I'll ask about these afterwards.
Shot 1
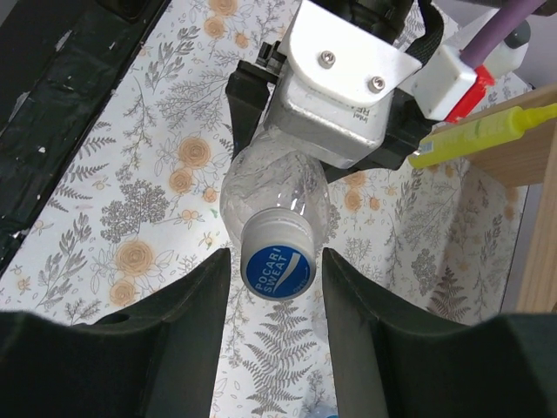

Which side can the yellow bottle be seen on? right
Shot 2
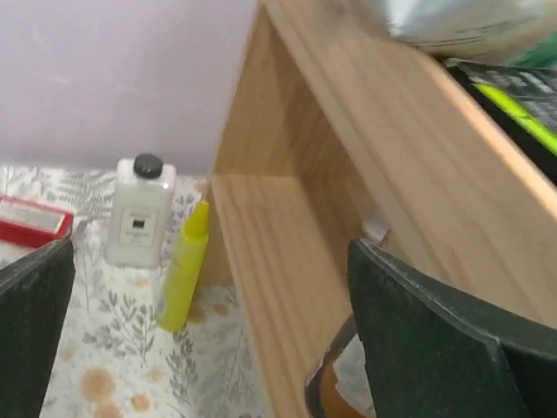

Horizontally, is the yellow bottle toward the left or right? left
